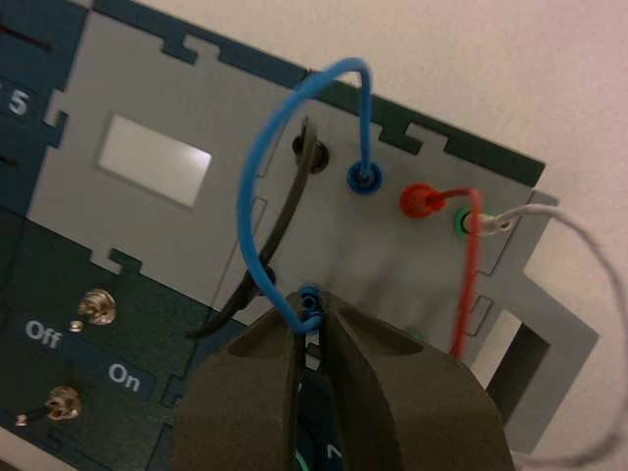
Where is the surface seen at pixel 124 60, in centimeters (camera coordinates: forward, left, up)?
(17.5, 8.3, 7.6)

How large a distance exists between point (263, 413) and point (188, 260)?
12.4 centimetres

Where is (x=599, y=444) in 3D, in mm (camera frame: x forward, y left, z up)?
(262, -171, -126)

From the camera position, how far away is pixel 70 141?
0.181 meters

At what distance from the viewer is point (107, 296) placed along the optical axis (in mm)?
187

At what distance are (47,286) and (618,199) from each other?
30.7 centimetres

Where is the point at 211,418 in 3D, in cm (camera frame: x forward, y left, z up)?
(6.8, 1.7, -3.0)

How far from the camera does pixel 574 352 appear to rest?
170mm

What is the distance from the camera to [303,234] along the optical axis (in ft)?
0.575

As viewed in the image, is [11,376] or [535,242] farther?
[11,376]

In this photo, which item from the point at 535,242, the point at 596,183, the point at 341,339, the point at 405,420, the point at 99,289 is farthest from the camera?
the point at 596,183

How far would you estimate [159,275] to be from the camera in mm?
184

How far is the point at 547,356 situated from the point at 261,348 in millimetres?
133

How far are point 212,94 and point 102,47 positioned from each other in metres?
0.055

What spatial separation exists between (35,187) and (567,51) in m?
0.286

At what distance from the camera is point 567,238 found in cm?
25.3

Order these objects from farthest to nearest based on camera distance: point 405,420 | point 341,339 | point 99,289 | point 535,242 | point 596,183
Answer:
point 596,183
point 99,289
point 535,242
point 341,339
point 405,420

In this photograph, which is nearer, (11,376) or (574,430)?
(11,376)

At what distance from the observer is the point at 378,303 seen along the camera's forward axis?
0.175 metres

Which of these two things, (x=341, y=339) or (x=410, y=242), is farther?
(x=410, y=242)

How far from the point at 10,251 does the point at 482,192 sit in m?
0.214

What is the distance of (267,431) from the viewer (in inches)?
2.67

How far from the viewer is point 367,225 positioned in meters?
0.172
